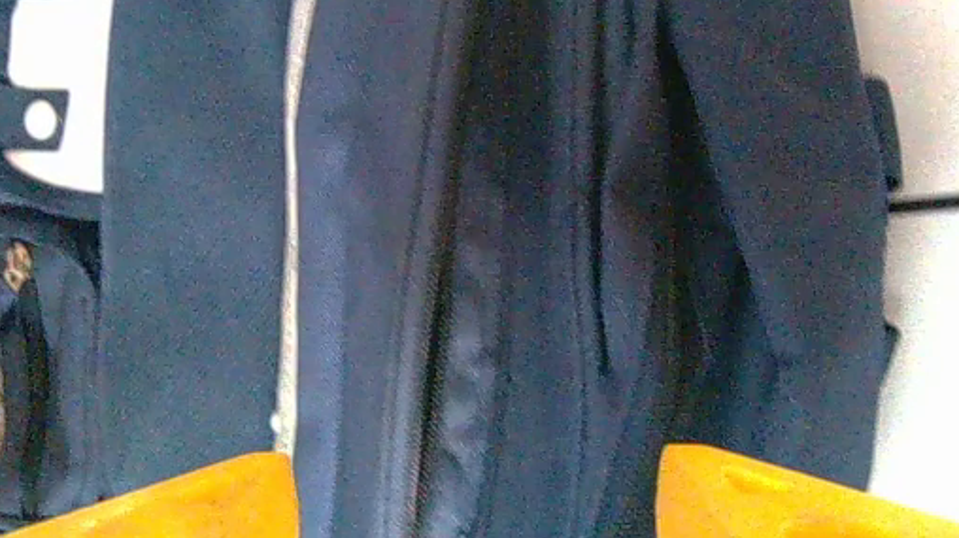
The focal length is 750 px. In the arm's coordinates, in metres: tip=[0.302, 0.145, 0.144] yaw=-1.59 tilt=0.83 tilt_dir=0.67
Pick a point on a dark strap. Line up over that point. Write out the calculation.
Dark strap: at (778, 133)
Going straight down, the gripper lands at: (721, 404)
Offset right in the image ≈ 0.021 m
Offset up in the image ≈ 0.060 m
Image right, in the arm's axes = (cos(yaw), sin(yaw)) = (cos(-1.59), sin(-1.59)) = (-0.019, -1.000)
Image up, in the arm's axes = (-sin(yaw), cos(yaw)) = (1.000, -0.019)
Move = offset right · image right + offset up · image up = 0.021 · (-0.019, -1.000) + 0.060 · (1.000, -0.019) = (0.060, -0.022) m
New position = tip + move = (0.302, 0.145) + (0.060, -0.022) = (0.362, 0.123) m
Distance to move = √(0.060² + (-0.022)²) = 0.064 m
Lined up before moving (within 0.02 m)? 0.064 ≥ 0.02, so no
